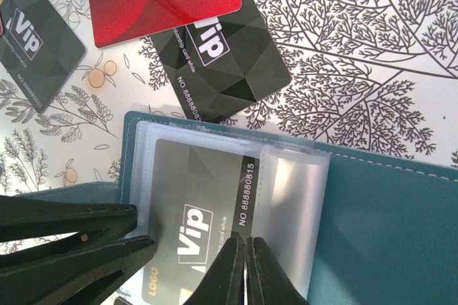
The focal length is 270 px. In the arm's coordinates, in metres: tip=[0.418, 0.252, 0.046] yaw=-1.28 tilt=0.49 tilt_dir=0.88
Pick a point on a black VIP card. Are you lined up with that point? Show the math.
Black VIP card: at (39, 49)
Spot straight below the gripper: (261, 236)
Error right in the picture ≈ -0.139 m
Error up in the picture ≈ 0.097 m
Picture right, in the arm's axes = (cos(yaw), sin(yaw)) = (cos(-1.28), sin(-1.28)) = (0.287, -0.958)
Picture up, in the arm's axes = (-sin(yaw), cos(yaw)) = (0.958, 0.287)
Move = error right · picture right + error up · picture up = -0.139 · (0.287, -0.958) + 0.097 · (0.958, 0.287) = (0.053, 0.161) m
Goal = tip + move = (0.418, 0.252) + (0.053, 0.161) = (0.471, 0.413) m
Length of the move = √(0.053² + 0.161²) = 0.169 m
Lined up (within 0.02 m)? 0.169 ≥ 0.02, so no
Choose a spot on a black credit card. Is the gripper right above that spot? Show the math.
Black credit card: at (203, 187)
Spot straight below the gripper: (261, 236)
Error right in the picture ≈ -0.027 m
Error up in the picture ≈ 0.018 m
Picture right, in the arm's axes = (cos(yaw), sin(yaw)) = (cos(-1.28), sin(-1.28)) = (0.287, -0.958)
Picture up, in the arm's axes = (-sin(yaw), cos(yaw)) = (0.958, 0.287)
Move = error right · picture right + error up · picture up = -0.027 · (0.287, -0.958) + 0.018 · (0.958, 0.287) = (0.009, 0.031) m
Goal = tip + move = (0.418, 0.252) + (0.009, 0.031) = (0.427, 0.283) m
Length of the move = √(0.009² + 0.031²) = 0.032 m
Lined up (within 0.02 m)? 0.032 ≥ 0.02, so no
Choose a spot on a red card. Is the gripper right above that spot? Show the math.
Red card: at (124, 19)
Spot straight below the gripper: (261, 236)
Error right in the picture ≈ -0.075 m
Error up in the picture ≈ 0.104 m
Picture right, in the arm's axes = (cos(yaw), sin(yaw)) = (cos(-1.28), sin(-1.28)) = (0.287, -0.958)
Picture up, in the arm's axes = (-sin(yaw), cos(yaw)) = (0.958, 0.287)
Move = error right · picture right + error up · picture up = -0.075 · (0.287, -0.958) + 0.104 · (0.958, 0.287) = (0.078, 0.102) m
Goal = tip + move = (0.418, 0.252) + (0.078, 0.102) = (0.496, 0.354) m
Length of the move = √(0.078² + 0.102²) = 0.128 m
Lined up (within 0.02 m)? 0.128 ≥ 0.02, so no
